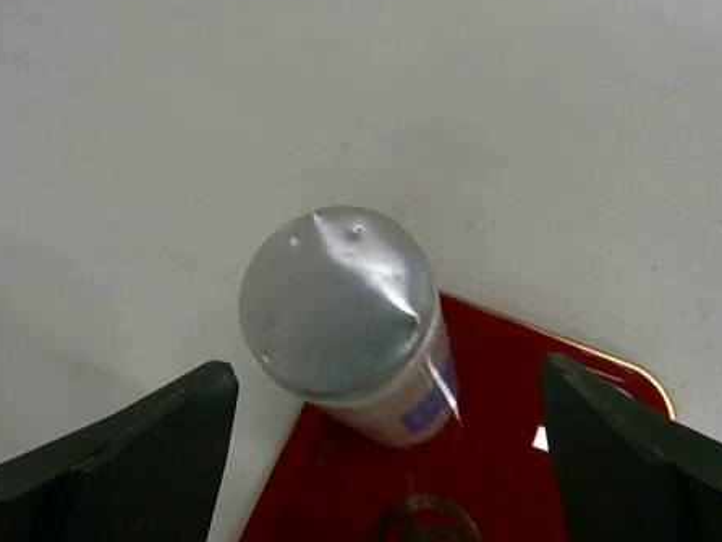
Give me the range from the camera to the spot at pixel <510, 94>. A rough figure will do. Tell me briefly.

Its depth is about 37 cm.

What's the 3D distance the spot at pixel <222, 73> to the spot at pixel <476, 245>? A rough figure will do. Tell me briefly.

About 20 cm apart.

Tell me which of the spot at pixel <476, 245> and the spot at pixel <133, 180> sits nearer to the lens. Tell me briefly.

The closer one is the spot at pixel <476, 245>.

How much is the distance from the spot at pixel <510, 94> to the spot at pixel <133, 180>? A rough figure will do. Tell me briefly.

roughly 23 cm

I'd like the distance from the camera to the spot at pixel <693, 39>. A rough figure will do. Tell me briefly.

Somewhere near 36 cm.

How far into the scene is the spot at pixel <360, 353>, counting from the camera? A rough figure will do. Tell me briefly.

Somewhere near 17 cm.

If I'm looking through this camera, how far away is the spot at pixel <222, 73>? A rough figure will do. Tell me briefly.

Close to 42 cm.

